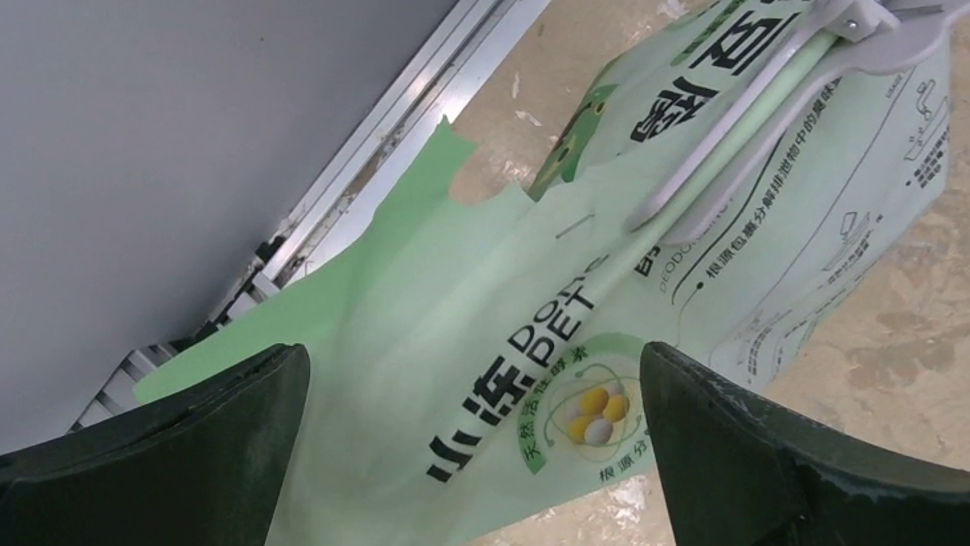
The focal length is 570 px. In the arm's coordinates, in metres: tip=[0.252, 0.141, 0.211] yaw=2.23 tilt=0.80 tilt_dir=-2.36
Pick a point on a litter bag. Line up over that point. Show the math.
Litter bag: at (475, 322)
Spot straight below the gripper: (471, 354)
Error right in the picture: about 0.001 m
Error up in the picture: about 0.009 m
Picture right, in the arm's axes = (cos(yaw), sin(yaw)) = (cos(2.23), sin(2.23)) = (-0.612, 0.790)
Picture up, in the arm's axes = (-sin(yaw), cos(yaw)) = (-0.790, -0.612)
Move = error right * picture right + error up * picture up = 0.001 * (-0.612, 0.790) + 0.009 * (-0.790, -0.612) = (-0.008, -0.005) m
Target = tip + move = (0.252, 0.141) + (-0.008, -0.005) = (0.244, 0.136) m
Distance to move = sqrt((-0.008)^2 + (-0.005)^2) = 0.009 m
Lined up to begin with (within 0.02 m)? 0.009 < 0.02, so yes
